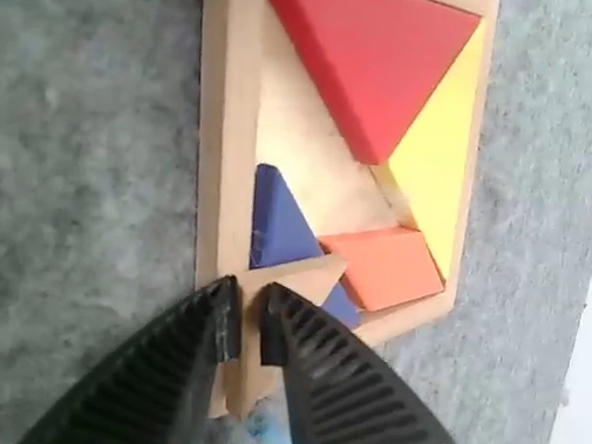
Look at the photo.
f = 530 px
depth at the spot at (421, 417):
3.4 in
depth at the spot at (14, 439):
4.1 in
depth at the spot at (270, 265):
5.1 in
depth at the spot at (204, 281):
4.9 in
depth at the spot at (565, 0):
9.2 in
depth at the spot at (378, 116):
5.8 in
